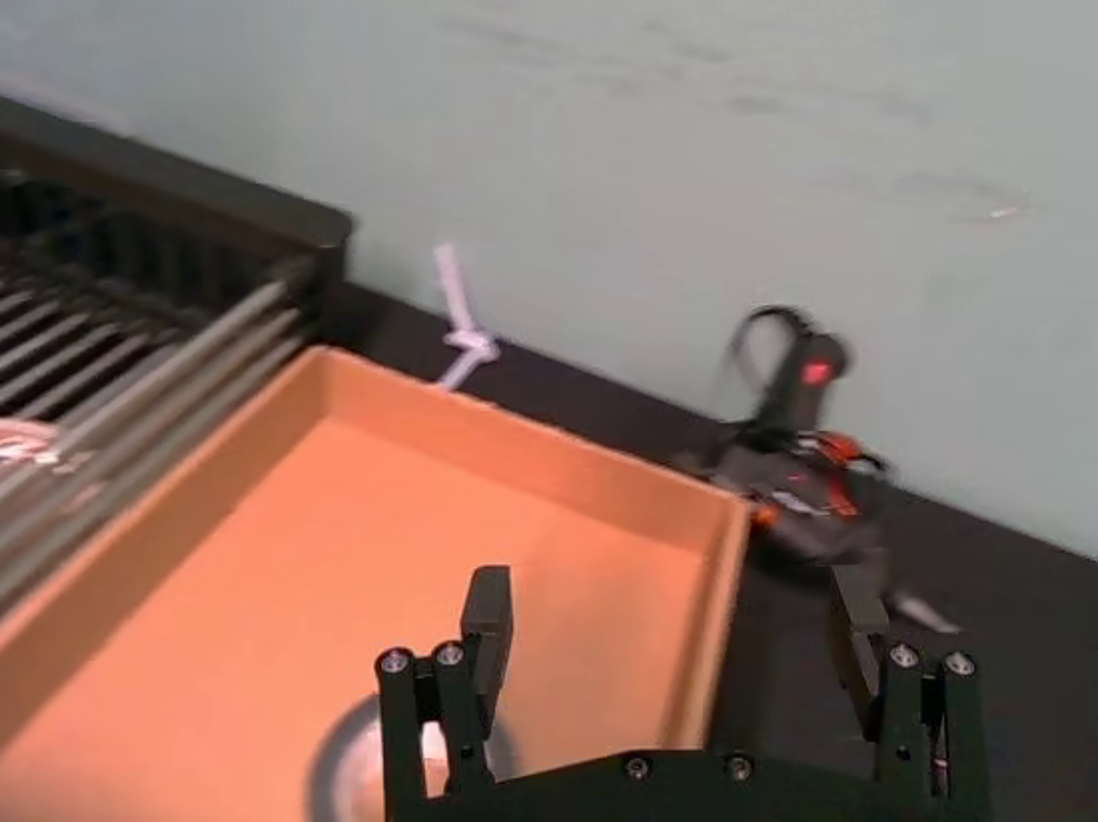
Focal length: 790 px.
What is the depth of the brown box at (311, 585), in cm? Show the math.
Actual size: about 22.0 cm
Opposite edges: (44, 585), (735, 585)
Size in the image = 735 - 44 = 691 px
Distance = focal length * actual size / size in the image = 790 * 22.0 / 691 = 25.2 cm
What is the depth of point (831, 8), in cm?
31.4
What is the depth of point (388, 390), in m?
0.34
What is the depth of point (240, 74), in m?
0.42
